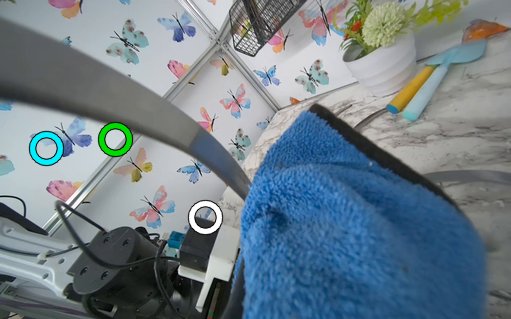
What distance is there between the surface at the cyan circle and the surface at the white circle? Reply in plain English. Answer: Between the surface at the cyan circle and the surface at the white circle, the distance is 21.7 inches.
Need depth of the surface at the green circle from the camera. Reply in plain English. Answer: Looking through the camera, the surface at the green circle is about 24.8 inches away.
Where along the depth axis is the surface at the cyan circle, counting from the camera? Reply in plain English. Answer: Relative to the camera, the surface at the cyan circle sits at a depth of 21.5 inches.
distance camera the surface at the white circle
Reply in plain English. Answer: The distance between the lens and the surface at the white circle is 30.8 inches.
